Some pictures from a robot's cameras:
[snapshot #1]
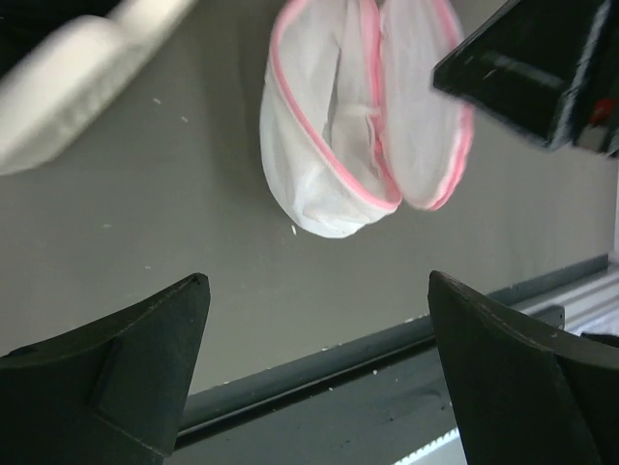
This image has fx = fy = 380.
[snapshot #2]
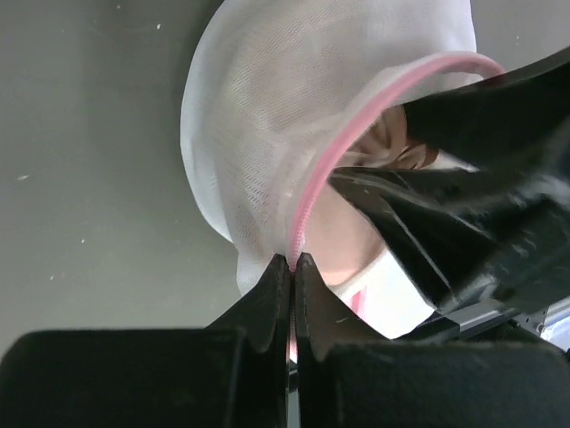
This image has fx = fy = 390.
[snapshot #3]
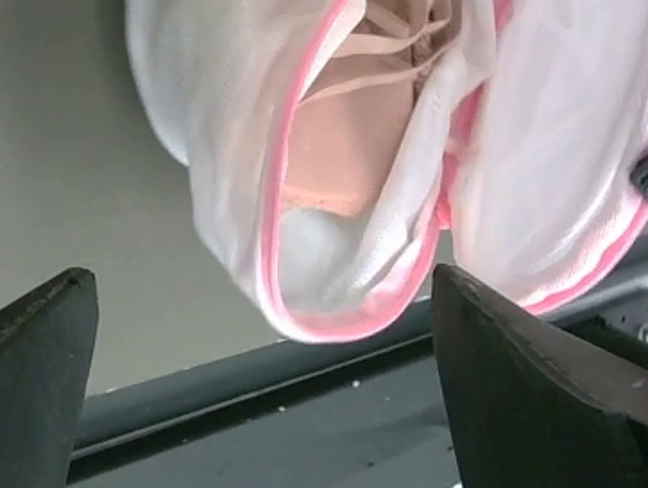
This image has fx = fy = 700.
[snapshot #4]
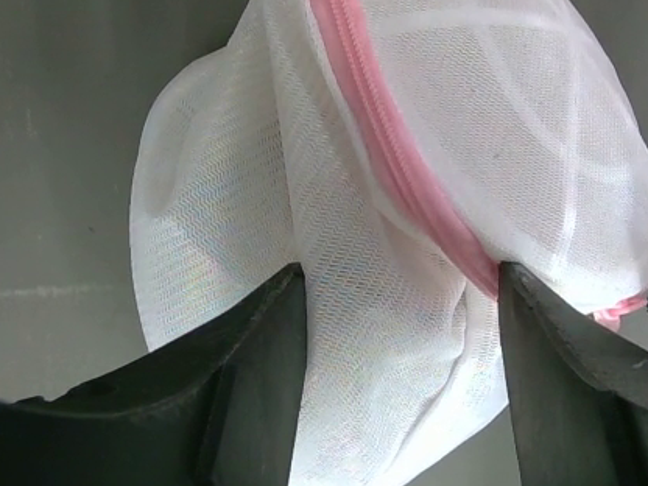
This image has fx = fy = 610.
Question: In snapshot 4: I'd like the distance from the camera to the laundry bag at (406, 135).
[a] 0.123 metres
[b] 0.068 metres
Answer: a

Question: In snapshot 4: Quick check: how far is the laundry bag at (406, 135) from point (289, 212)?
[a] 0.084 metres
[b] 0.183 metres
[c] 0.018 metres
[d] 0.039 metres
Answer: d

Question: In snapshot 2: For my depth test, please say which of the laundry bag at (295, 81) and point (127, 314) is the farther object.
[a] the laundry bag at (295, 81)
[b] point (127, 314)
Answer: b

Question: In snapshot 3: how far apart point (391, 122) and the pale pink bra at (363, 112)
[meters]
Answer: 0.013 metres.

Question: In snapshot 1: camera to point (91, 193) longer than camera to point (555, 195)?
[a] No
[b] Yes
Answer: a

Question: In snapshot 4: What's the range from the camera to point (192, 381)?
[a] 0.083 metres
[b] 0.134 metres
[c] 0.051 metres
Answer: a

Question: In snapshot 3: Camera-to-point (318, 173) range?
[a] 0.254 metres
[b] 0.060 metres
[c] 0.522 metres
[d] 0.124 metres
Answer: a

